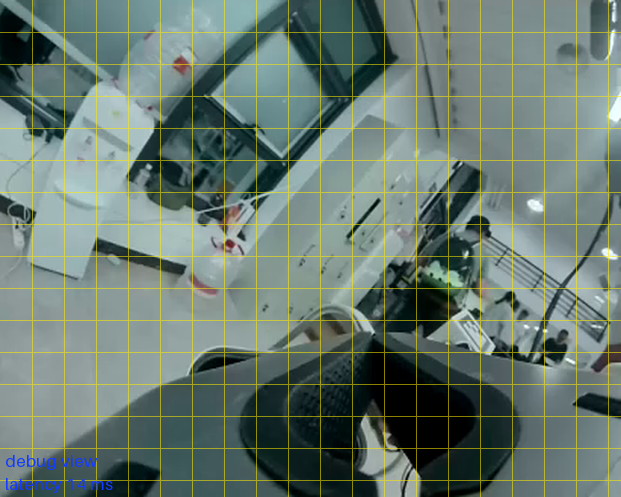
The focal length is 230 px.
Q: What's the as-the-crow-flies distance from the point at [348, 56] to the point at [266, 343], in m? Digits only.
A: 2.50
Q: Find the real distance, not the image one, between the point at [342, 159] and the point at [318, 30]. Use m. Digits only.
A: 1.08
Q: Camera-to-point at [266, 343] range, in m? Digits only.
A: 1.70
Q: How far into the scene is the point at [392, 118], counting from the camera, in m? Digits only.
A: 1.82
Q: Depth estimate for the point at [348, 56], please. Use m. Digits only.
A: 1.62
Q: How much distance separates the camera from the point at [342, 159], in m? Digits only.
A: 1.64
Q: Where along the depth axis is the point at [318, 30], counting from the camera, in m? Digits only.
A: 1.35
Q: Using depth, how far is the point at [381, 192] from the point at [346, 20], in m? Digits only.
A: 1.54
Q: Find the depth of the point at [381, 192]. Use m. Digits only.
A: 1.71
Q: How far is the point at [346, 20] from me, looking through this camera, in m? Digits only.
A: 1.36
